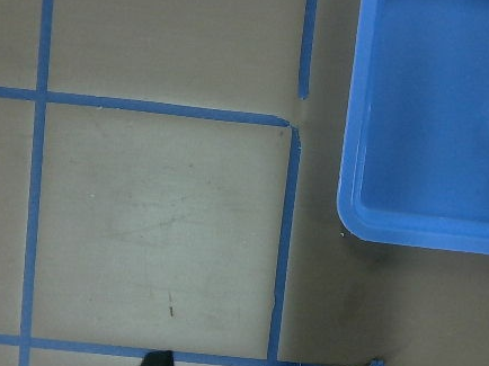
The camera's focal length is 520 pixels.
- the blue tray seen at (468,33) forward distance from tips along the approach axis: 0.347 metres
- sideways move to the blue tray: 0.148 metres right
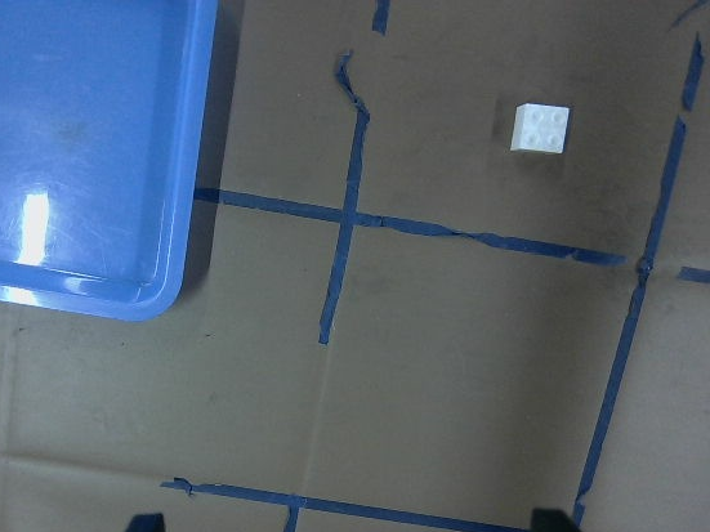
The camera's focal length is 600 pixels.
- the blue tray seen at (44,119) forward distance from tips along the approach axis: 0.303 metres
- sideways move to the blue tray: 0.205 metres left
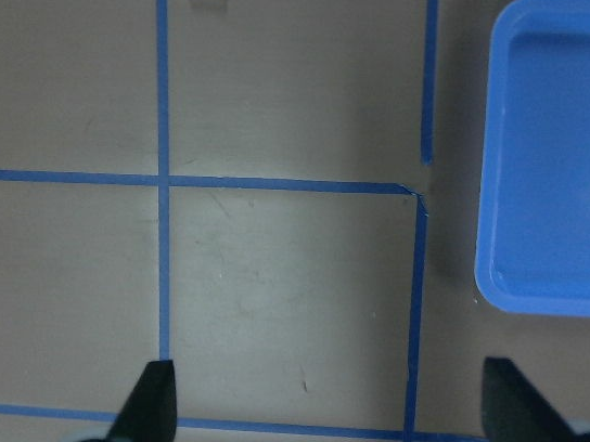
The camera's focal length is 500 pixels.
- the blue tray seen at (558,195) forward distance from tips along the approach axis: 0.296 metres
- sideways move to the blue tray: 0.228 metres right
